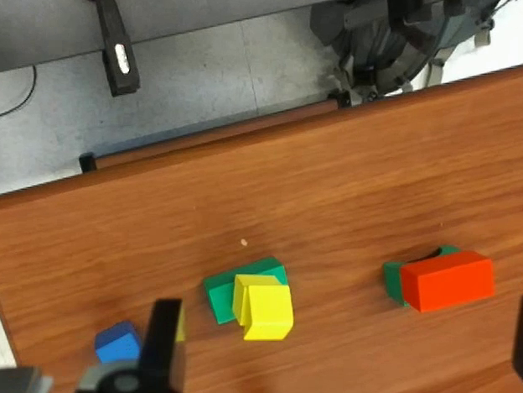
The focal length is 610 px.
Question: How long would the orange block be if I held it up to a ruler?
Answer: ~7.0 centimeters

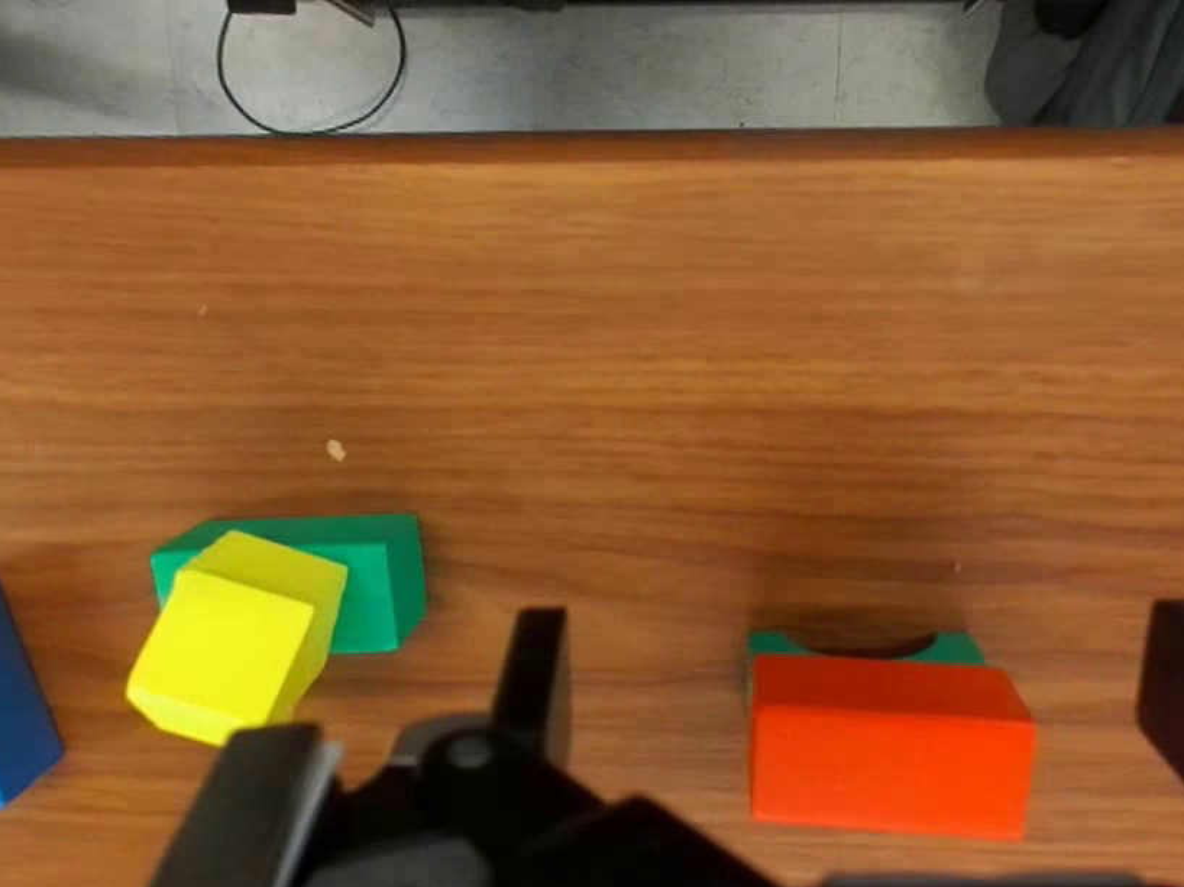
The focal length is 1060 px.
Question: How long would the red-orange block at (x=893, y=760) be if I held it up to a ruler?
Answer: ~6.4 centimeters

